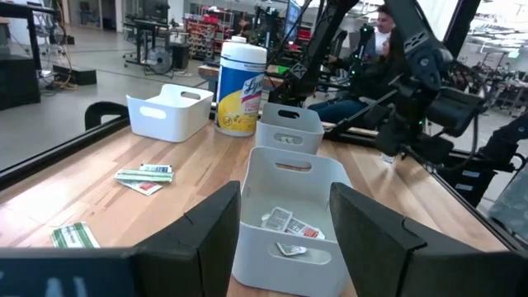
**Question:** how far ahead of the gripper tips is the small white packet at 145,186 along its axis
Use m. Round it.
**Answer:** About 0.29 m along the axis.

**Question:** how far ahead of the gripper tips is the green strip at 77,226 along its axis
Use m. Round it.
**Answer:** About 0.18 m along the axis.

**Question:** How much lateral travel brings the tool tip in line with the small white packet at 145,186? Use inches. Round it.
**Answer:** Approximately 8 in to the left.

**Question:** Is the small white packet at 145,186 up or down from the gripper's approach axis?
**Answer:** You'd move down.

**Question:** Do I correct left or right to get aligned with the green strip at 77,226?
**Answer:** For the green strip at 77,226, it's left.

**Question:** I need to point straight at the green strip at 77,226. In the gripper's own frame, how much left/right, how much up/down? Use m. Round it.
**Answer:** Move 0.24 m to the left and 0.14 m down.

